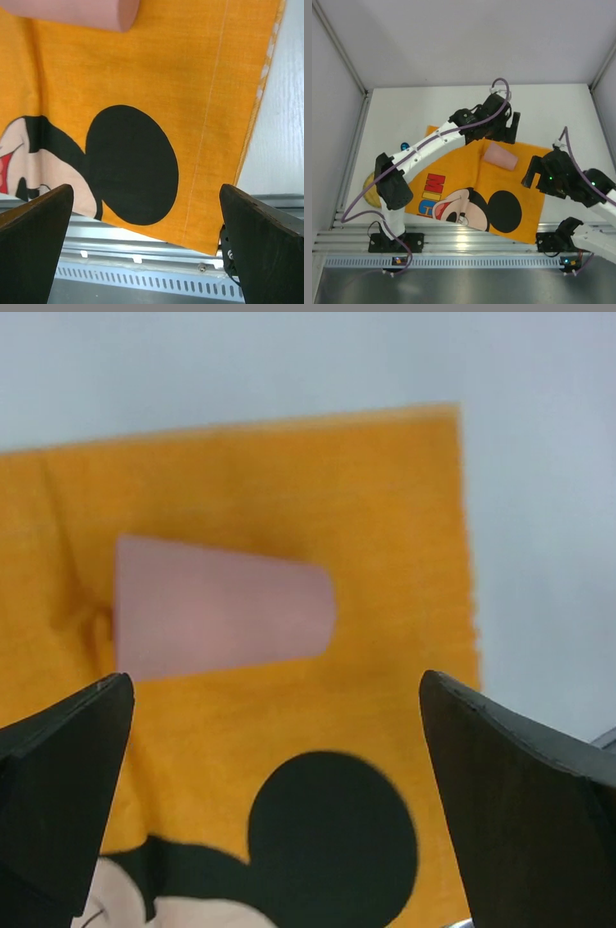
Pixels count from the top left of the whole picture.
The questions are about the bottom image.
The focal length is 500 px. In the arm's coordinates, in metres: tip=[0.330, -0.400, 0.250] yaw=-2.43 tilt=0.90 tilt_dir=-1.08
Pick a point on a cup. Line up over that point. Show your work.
Cup: pixel (220, 623)
Spot straight below the gripper: (197, 647)
Gap right in the picture ≈ 0.016 m
Gap up in the picture ≈ 0.017 m
Picture right, in the arm's axes = (cos(yaw), sin(yaw)) = (cos(-2.43), sin(-2.43)) = (-0.757, -0.653)
Picture up, in the arm's axes = (-sin(yaw), cos(yaw)) = (0.653, -0.757)
Move = gap right × picture right + gap up × picture up = 0.016 × (-0.757, -0.653) + 0.017 × (0.653, -0.757) = (-0.001, -0.023) m
New position = tip + move = (0.330, -0.400) + (-0.001, -0.023) = (0.329, -0.423) m
Distance to move = √((-0.001)² + (-0.023)²) = 0.023 m
Already lined up (within 0.02 m)? 0.023 ≥ 0.02, so no
